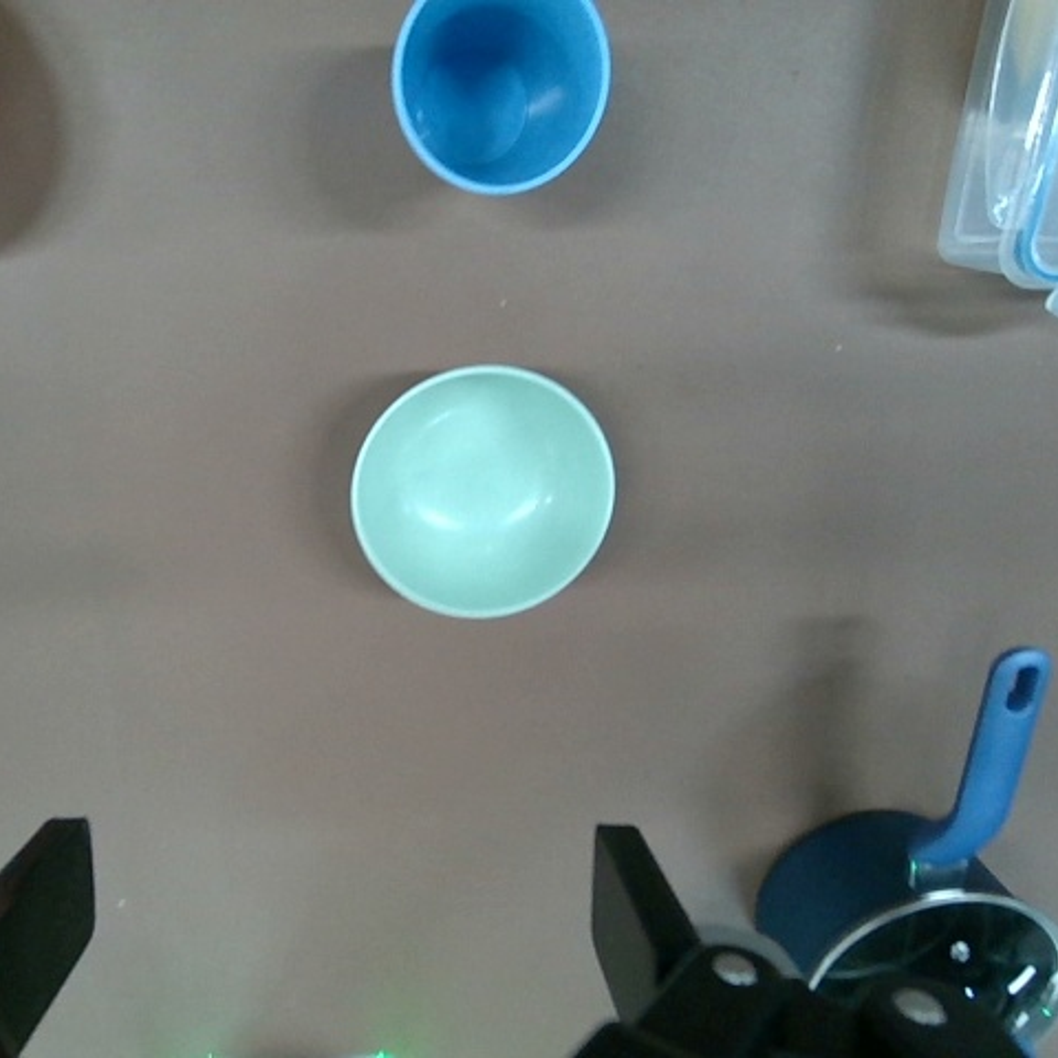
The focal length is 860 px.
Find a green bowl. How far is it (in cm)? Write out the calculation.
Pixel: (481, 479)
Edge pixels: (353, 491), (613, 491)
Size in pixels = 613 - 353 = 260 px
Physical size ≈ 13.7 cm
Distance from the camera = focal length * physical size / size in pixels = 860 * 13.7 / 260 = 45.3 cm
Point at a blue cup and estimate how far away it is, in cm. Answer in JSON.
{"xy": [501, 82], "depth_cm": 41.7}
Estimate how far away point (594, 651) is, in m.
0.537
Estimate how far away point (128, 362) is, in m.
0.463
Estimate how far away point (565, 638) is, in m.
0.534
